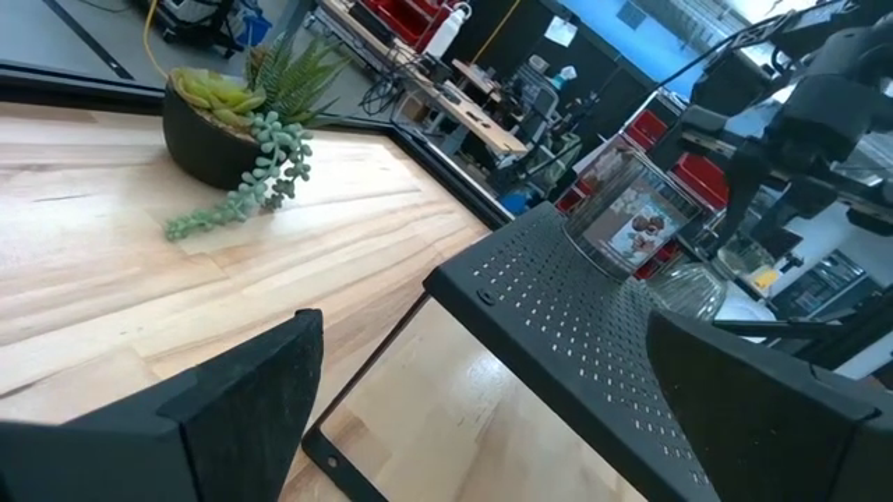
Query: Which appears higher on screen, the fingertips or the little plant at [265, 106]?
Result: the little plant at [265, 106]
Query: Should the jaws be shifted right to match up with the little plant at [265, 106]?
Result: no
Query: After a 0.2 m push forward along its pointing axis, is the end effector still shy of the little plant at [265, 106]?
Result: yes
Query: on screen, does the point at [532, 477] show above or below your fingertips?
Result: below
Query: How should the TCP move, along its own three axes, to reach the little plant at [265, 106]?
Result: left: 0.156 m, then up: 0.045 m, then forward: 0.275 m
